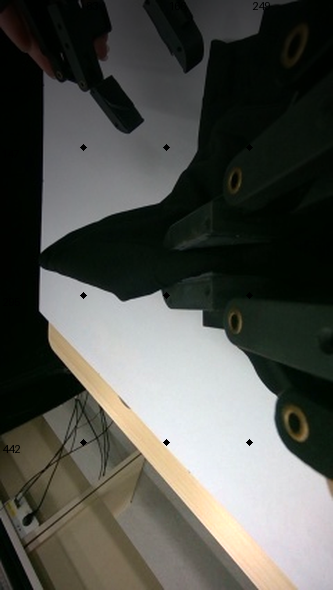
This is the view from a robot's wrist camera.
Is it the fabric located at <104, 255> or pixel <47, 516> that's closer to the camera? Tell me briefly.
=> Looks like the fabric located at <104, 255>.
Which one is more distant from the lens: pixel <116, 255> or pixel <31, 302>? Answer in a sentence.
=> Pixel <31, 302> is further away.
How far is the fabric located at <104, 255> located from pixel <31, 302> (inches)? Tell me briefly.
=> Roughly 47.0in.
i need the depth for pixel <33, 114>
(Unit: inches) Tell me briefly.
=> 33.6in.
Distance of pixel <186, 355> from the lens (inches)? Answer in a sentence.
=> That's 13.7in.
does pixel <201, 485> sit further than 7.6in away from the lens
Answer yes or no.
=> Yes
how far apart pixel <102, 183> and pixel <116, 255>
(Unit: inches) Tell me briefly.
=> Around 11.2in, point to point.
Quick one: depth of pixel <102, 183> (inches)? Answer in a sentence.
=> It's roughly 14.9in from the lens.
